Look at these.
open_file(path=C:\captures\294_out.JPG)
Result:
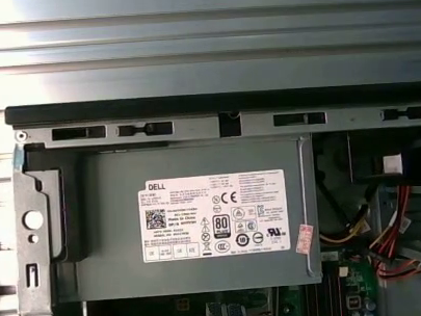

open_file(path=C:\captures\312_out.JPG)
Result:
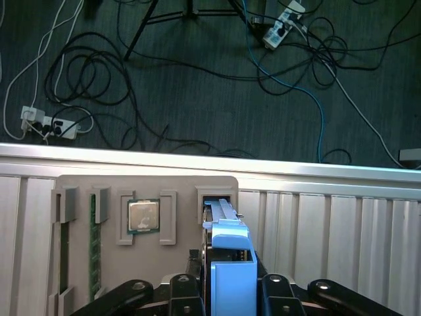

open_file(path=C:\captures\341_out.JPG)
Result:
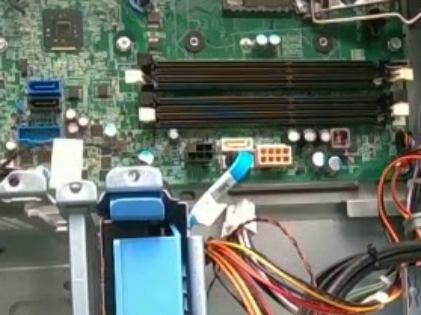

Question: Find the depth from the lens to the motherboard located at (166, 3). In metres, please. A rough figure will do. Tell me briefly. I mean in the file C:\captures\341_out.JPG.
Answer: About 0.34 meters.

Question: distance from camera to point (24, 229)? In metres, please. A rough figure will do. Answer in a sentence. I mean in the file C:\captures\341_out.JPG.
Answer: The depth is 0.32 meters.

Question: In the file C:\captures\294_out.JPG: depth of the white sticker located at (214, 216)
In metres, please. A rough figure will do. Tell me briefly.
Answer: 0.22 meters from the camera.

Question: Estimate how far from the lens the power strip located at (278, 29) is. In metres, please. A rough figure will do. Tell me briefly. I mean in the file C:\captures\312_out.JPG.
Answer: Depth: 1.16 meters.

